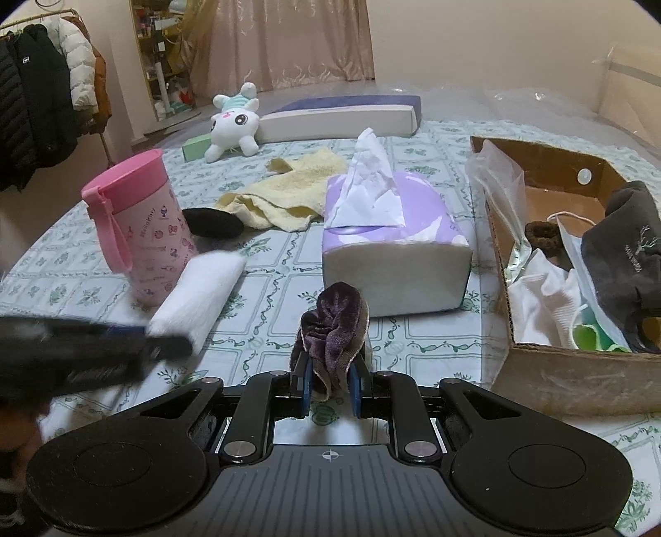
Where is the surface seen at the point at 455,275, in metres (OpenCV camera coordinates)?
(0.085, -0.007, 0.196)

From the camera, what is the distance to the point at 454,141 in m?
0.51

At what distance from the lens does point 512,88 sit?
104.8cm

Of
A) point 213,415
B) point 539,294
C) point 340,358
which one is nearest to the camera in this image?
point 213,415

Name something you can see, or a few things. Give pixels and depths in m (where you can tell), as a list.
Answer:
- cardboard box [578, 368]: 0.111 m
- plush bunny [234, 122]: 0.570 m
- brown scrunchie [543, 234]: 0.258 m
- purple velvet scrunchie [333, 326]: 0.129 m
- grey cloth [628, 248]
- patterned tablecloth [273, 289]: 0.268 m

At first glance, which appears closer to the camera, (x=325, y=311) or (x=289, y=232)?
(x=325, y=311)

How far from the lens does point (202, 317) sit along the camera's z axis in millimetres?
229

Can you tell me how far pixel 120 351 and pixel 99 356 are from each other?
1.4cm

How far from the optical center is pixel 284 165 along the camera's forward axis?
0.47m

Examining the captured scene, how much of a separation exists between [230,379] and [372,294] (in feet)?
0.38

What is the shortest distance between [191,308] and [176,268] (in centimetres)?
7.4

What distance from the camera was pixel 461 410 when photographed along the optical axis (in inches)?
2.69

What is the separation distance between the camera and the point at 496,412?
6.9 cm

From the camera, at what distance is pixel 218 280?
0.25 metres

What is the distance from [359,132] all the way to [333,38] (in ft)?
5.57

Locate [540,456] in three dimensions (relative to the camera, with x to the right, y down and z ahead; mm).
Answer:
(44, 36, 46)

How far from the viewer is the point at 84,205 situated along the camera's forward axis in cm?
58.2

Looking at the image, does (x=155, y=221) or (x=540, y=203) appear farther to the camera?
(x=540, y=203)
